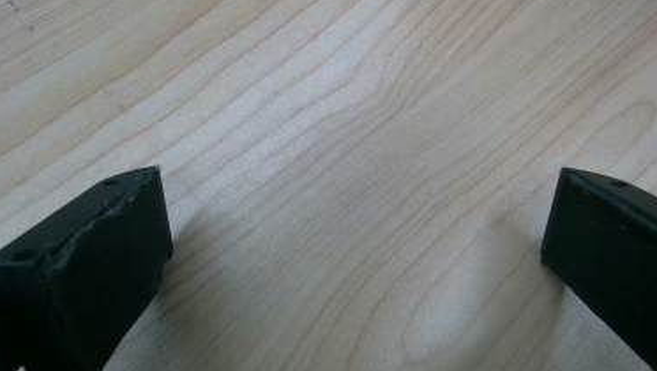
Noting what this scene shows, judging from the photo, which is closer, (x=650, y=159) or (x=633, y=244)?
(x=633, y=244)

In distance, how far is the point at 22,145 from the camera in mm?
106

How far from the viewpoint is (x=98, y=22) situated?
0.12 m

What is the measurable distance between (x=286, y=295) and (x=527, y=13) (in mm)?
119

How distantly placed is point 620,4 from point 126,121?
0.537ft

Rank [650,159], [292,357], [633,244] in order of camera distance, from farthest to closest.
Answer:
1. [650,159]
2. [292,357]
3. [633,244]

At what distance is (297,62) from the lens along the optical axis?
0.387 feet

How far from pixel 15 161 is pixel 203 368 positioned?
0.08 m

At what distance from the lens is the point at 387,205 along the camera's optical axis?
0.10m

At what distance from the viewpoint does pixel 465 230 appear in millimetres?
97

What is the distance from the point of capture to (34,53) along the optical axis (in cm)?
11.9

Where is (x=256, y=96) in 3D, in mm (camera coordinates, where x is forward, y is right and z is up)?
(113, -21, 26)

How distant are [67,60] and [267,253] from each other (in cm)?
8.8

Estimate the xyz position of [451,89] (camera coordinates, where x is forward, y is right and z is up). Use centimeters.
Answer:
(11.5, 3.7, 2.9)

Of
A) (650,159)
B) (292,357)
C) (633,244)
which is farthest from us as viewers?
(650,159)

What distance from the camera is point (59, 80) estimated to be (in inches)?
4.51

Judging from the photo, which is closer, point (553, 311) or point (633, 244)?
point (633, 244)

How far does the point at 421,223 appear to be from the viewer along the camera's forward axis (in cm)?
9.8

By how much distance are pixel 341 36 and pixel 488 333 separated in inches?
3.72

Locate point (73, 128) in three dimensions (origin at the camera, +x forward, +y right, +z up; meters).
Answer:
(0.108, -0.072, 0.016)

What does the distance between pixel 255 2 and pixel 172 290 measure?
0.09 m

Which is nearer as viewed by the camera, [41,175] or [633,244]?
[633,244]

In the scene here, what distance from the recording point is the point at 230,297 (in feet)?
0.29
